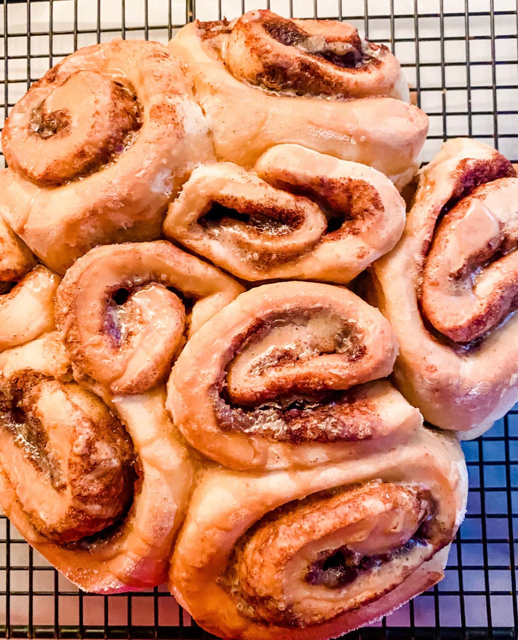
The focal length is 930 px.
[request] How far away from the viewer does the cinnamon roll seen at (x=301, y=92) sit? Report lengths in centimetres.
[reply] 34.5
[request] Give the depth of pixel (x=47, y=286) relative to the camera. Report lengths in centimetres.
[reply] 34.9
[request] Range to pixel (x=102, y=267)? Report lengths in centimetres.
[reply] 32.6
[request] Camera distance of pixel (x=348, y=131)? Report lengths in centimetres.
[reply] 33.9
